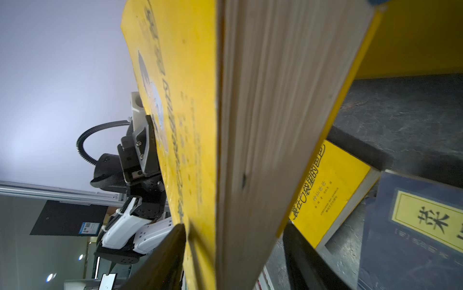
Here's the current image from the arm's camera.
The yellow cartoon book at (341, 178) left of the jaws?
No

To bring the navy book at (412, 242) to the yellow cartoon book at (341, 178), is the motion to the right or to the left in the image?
left

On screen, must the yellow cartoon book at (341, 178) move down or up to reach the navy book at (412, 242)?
down

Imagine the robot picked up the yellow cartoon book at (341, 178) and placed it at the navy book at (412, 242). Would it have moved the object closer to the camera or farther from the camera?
closer

